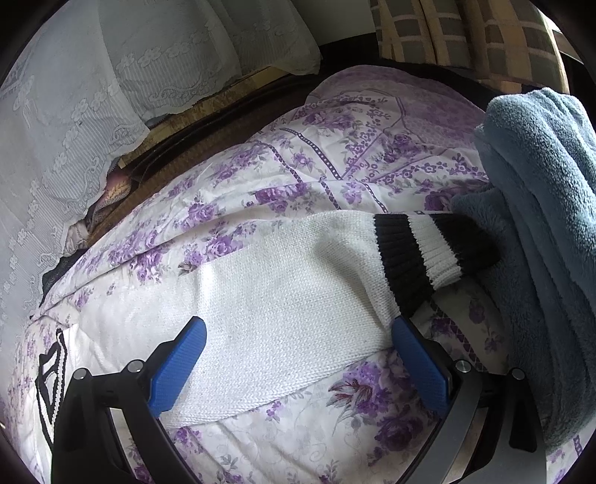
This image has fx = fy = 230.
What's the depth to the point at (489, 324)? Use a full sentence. In this image, the depth of the point at (489, 324) is roughly 0.083 meters.
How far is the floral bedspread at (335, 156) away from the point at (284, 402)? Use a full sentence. Measured point to point, the floral bedspread at (335, 156) and the point at (284, 402) are 0.198 meters apart.
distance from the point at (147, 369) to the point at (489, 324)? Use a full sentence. The distance of the point at (147, 369) from the point at (489, 324) is about 0.157 meters.
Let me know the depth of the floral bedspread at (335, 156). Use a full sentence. Relative to the camera, the floral bedspread at (335, 156) sits at a depth of 0.200 meters.
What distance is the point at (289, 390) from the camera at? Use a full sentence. In this image, the depth of the point at (289, 390) is roughly 0.097 meters.
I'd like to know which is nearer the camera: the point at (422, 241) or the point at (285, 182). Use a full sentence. Comparing the point at (422, 241) with the point at (285, 182), the nearer to the camera is the point at (422, 241).
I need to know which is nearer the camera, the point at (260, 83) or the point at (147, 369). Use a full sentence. In the depth comparison of the point at (260, 83) and the point at (147, 369), the closer one is the point at (147, 369).
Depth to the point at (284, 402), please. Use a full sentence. Seen from the camera, the point at (284, 402) lies at a depth of 0.094 meters.
